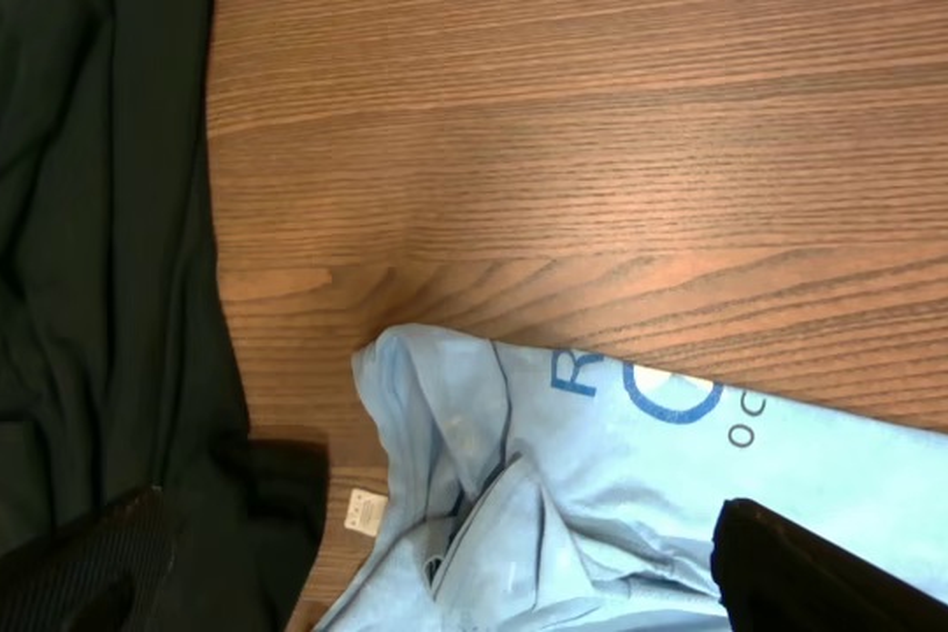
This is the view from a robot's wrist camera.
Q: Sorting detections by x descending, would the black garment at (79, 380) come before or after an object sitting exactly at the image centre? Answer in JSON.
A: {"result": "after"}
Q: Hooking the black garment at (79, 380) and towing it leftward across the picture would take it which way, away from the centre or toward the centre? Answer in JSON.
A: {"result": "away from the centre"}
